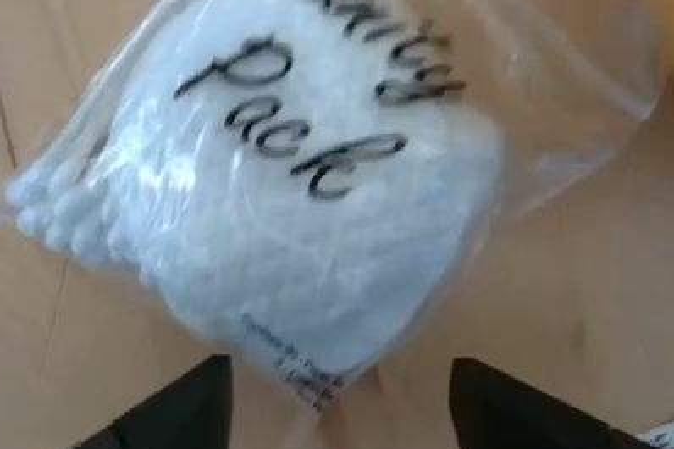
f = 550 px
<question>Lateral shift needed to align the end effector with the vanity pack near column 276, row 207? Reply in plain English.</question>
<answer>Lining my fingers up with the vanity pack near column 276, row 207 takes a sideways move of 13 millimetres to the left.</answer>
